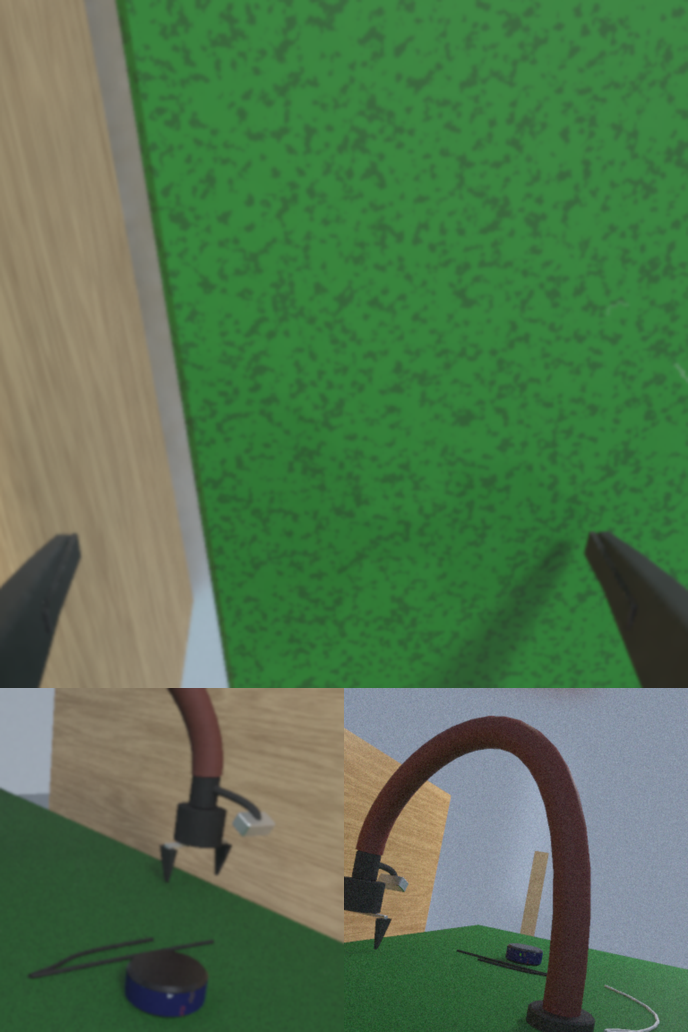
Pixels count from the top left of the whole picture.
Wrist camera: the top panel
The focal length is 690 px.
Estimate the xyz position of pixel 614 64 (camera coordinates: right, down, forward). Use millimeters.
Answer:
(43, -44, 112)

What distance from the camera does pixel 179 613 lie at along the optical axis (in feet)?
3.80

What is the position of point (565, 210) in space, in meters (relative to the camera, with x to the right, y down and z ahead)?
(0.038, -0.023, 0.122)

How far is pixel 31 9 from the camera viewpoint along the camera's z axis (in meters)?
0.66

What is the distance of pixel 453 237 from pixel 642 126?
35mm

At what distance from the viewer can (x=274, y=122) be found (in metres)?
0.11

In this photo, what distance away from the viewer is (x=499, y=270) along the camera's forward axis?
126 millimetres

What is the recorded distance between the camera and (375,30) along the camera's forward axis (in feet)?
0.35

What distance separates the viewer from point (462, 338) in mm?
132

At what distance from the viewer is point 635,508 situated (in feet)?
0.50

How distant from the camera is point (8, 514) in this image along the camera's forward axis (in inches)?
20.74

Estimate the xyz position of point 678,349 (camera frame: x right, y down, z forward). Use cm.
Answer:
(6.3, 0.1, 13.7)

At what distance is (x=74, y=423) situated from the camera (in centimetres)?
69.6
